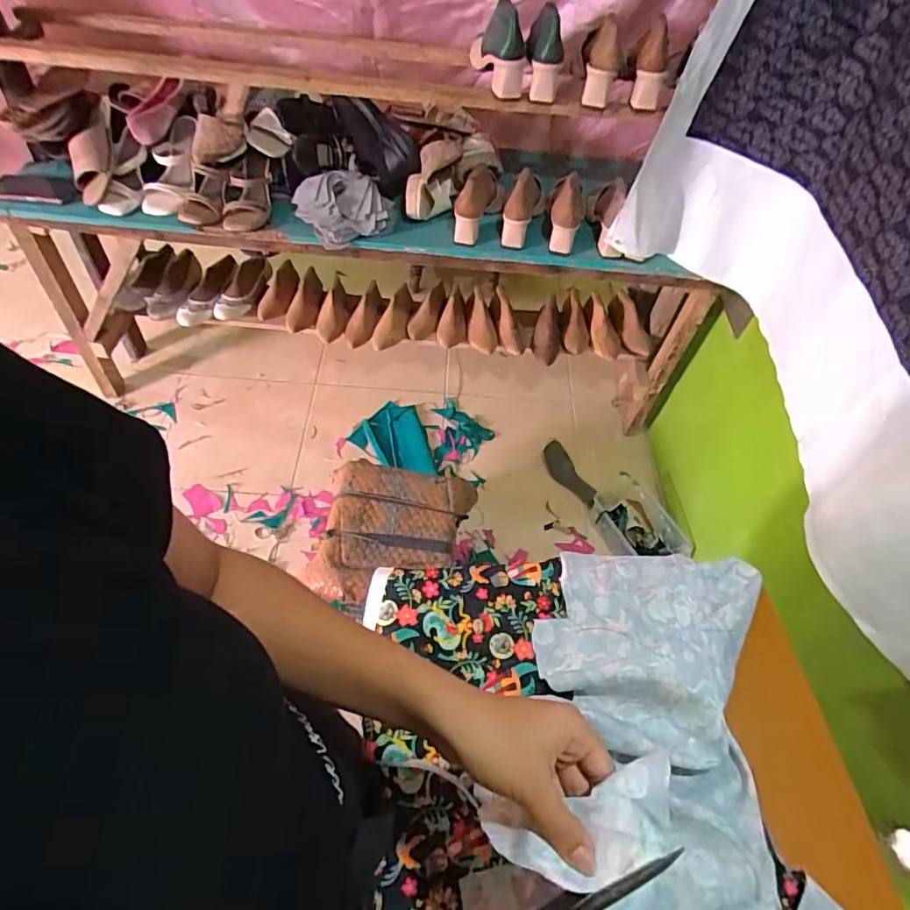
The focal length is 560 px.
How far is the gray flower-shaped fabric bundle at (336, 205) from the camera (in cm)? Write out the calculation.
Edges: (294, 210), (393, 210)
Real size ≈ 20.4 cm
Apparent size = 393 − 294 = 99 px
Depth = focal length × real size / apparent size = 560 × 20.4 / 99 = 115.4 cm
